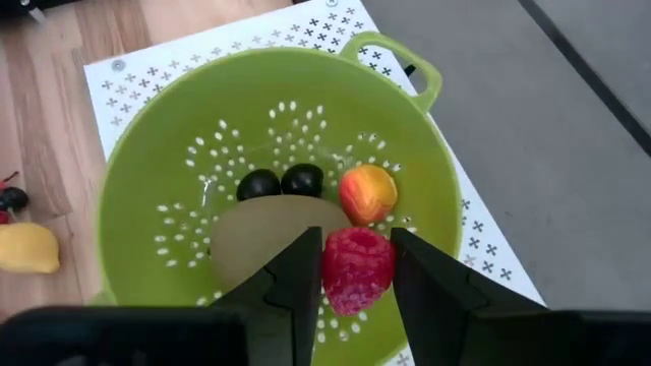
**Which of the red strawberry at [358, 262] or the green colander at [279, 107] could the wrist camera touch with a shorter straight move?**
the red strawberry

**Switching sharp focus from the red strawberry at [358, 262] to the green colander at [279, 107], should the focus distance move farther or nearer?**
farther

